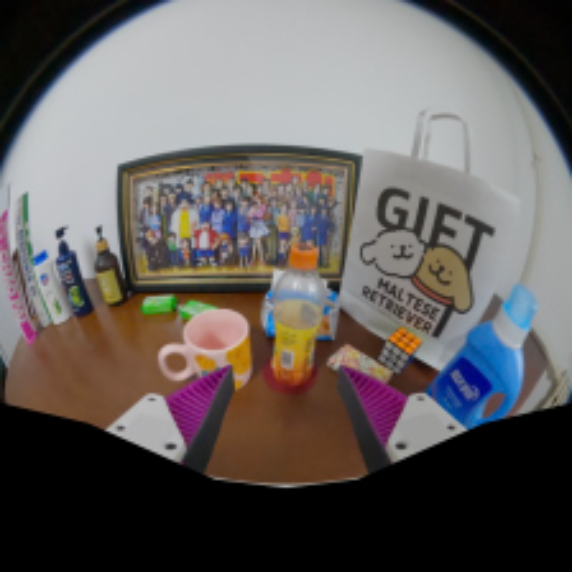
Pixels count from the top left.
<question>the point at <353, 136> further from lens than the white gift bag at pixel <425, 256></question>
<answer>Yes</answer>
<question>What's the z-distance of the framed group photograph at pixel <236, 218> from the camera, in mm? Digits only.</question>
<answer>490</answer>
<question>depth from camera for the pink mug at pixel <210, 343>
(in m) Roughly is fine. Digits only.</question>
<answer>0.34</answer>
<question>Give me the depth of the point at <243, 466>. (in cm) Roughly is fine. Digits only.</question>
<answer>21</answer>
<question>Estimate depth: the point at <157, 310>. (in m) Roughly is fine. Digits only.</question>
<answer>0.45</answer>
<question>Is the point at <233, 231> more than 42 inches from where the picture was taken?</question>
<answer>No</answer>
